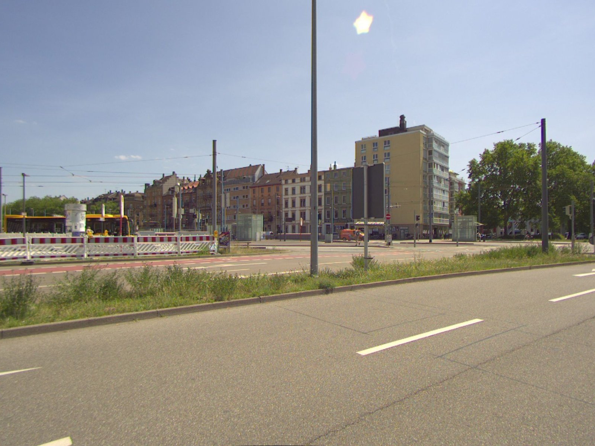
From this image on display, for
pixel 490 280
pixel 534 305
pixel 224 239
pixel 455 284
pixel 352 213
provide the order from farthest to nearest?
pixel 224 239 → pixel 352 213 → pixel 490 280 → pixel 455 284 → pixel 534 305

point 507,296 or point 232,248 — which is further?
point 232,248

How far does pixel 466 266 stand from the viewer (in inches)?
496

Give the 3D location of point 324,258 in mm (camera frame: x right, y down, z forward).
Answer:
(1259, 1618, 17394)

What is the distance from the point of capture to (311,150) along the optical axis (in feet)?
32.3

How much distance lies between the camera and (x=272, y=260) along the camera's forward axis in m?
15.9

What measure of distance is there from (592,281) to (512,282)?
251 centimetres

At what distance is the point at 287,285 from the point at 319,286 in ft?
2.42

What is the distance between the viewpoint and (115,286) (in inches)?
283

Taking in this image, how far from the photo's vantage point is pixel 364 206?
37.1 feet

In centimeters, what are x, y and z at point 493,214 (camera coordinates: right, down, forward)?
(3794, -154, 7304)

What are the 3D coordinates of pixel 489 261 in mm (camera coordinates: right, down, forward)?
(7172, 1384, 14085)

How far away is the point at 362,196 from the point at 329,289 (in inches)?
155

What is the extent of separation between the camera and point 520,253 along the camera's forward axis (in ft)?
56.8

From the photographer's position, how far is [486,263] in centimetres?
1338

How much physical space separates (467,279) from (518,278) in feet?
5.62

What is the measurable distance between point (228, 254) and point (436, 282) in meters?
11.7

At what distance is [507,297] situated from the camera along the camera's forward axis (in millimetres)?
7924

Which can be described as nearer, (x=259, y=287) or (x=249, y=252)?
(x=259, y=287)

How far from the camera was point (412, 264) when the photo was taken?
495 inches

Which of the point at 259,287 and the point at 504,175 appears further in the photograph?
the point at 504,175

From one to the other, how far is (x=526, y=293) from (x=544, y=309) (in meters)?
1.60

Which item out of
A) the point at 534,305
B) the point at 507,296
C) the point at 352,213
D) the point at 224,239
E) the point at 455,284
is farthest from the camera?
the point at 224,239
